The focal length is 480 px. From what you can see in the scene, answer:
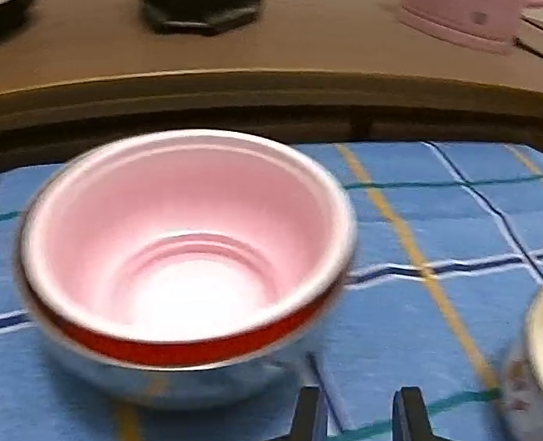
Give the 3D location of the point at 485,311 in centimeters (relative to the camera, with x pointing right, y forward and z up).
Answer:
(11.1, 22.8, -4.7)

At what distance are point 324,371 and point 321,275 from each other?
68 millimetres

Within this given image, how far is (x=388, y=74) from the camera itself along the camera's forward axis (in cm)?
34.8

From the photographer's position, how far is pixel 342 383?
19.0 centimetres

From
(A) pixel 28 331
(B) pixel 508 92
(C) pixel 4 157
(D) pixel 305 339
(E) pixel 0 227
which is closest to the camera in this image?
(D) pixel 305 339

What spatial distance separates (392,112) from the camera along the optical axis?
37.6cm

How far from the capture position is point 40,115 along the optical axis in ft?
0.96

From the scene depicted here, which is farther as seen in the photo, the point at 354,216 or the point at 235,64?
the point at 235,64

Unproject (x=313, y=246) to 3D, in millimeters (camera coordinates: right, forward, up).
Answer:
(16, 183, -10)

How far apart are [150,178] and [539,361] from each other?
6.85 inches

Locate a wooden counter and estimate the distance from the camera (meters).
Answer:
[271,53], 0.353 meters

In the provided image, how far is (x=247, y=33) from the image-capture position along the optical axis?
388 millimetres

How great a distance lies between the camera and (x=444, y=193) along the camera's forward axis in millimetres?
308

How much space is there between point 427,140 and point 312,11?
19.9 centimetres

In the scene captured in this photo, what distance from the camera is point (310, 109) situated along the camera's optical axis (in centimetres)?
35.6

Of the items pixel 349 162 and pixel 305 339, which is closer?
pixel 305 339

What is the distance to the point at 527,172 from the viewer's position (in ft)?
1.14

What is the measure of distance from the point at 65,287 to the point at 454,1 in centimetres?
45.7
